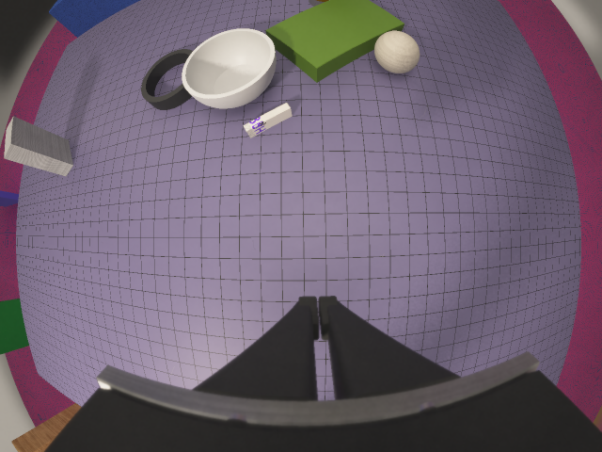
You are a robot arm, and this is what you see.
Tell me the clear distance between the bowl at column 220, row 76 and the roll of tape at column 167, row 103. 1 cm.
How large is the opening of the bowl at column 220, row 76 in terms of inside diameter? 10 cm.
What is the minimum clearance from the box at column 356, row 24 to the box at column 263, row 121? 5 cm.
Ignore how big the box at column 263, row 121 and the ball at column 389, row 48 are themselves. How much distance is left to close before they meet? 13 cm.
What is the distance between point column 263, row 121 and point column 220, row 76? 10 cm.
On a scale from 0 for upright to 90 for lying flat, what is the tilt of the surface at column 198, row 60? 7°.
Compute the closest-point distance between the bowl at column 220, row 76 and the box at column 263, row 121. 2 cm.
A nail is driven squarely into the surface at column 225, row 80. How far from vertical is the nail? 0°.
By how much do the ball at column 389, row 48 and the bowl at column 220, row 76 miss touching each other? 12 cm.
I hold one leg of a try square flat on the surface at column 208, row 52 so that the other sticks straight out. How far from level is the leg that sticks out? 8°.
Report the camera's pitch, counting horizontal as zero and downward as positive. 85°.
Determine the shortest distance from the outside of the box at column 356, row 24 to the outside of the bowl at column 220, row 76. 2 cm.
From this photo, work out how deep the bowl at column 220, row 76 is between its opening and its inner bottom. 5 cm.
